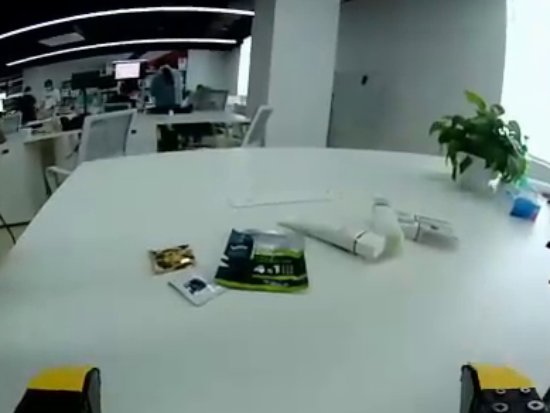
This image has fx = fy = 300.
deeper of the green sachet at (263, 260) and the white bench at (291, 362): green sachet
the white bottle at (386, 225) depth (from camera) (millimetres): 467
the point at (266, 129) z-depth (millimetres): 3039
front-most of the white tube at (331, 235), the potted plant at (482, 143): white tube
